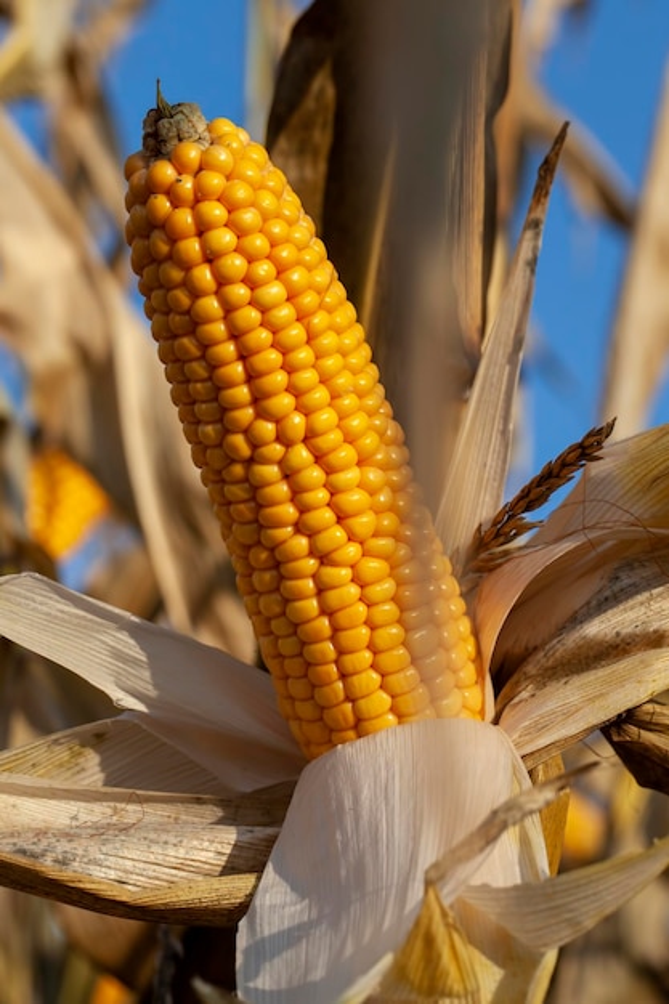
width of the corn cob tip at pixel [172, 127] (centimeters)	1.5
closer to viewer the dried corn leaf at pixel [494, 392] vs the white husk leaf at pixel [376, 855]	white husk leaf
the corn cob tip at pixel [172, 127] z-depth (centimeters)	42.7
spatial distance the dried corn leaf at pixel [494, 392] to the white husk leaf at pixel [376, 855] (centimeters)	13.3
